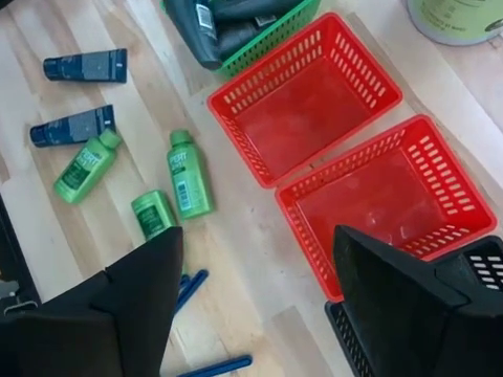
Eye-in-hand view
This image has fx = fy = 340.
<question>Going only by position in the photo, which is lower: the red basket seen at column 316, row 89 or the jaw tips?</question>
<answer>The jaw tips are lower in the photo.</answer>
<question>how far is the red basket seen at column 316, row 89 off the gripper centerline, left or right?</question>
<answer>My estimate is 8.2cm right.</answer>
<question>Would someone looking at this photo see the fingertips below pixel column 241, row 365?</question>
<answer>No.</answer>
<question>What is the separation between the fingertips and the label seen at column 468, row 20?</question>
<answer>It's 33.6cm.</answer>
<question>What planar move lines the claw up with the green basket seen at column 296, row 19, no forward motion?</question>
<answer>Move 5.3cm right and 9.4cm up.</answer>
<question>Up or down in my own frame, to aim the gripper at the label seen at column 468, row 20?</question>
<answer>It's up in the gripper's frame.</answer>
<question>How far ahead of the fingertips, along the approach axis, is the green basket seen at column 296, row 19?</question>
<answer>Approximately 28.8cm.</answer>
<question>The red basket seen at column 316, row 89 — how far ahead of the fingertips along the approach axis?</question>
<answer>29.5cm in the pointing direction.</answer>
